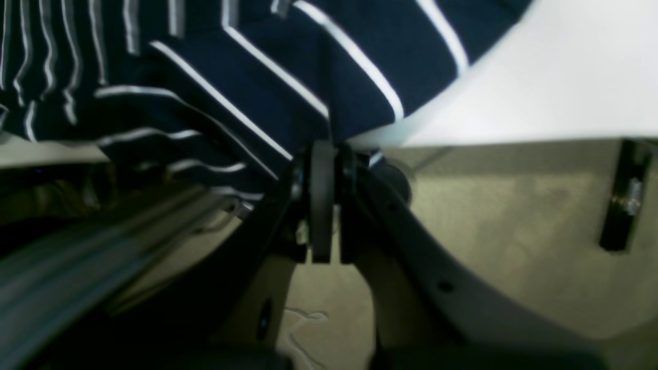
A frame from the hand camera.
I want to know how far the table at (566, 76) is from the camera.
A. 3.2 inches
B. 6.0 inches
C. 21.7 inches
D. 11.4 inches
B. 6.0 inches
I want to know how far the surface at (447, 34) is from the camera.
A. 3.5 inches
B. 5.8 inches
B. 5.8 inches
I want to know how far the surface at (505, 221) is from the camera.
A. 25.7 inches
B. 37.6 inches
B. 37.6 inches
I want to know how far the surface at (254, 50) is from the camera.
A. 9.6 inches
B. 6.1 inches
B. 6.1 inches
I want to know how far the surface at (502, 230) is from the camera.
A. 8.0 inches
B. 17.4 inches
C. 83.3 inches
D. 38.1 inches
D. 38.1 inches
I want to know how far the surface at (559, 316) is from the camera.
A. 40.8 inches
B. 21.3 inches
A. 40.8 inches
